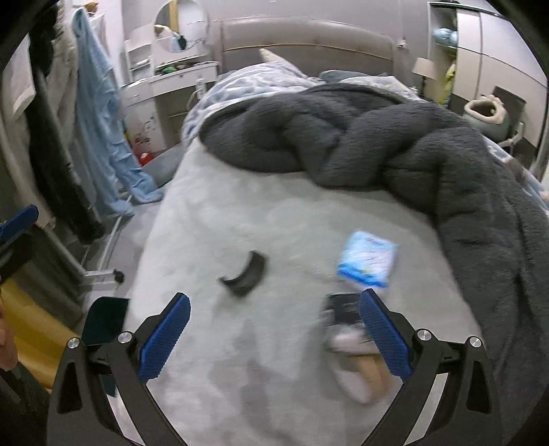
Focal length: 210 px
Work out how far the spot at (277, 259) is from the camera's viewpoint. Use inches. It's 9.0in away.
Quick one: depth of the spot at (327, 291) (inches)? Somewhere near 7.8in.
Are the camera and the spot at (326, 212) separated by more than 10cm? yes
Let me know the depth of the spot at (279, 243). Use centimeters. I'd estimate 24.5cm.
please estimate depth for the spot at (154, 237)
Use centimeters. Roughly 27.9cm from the viewpoint.
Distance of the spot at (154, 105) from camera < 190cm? yes
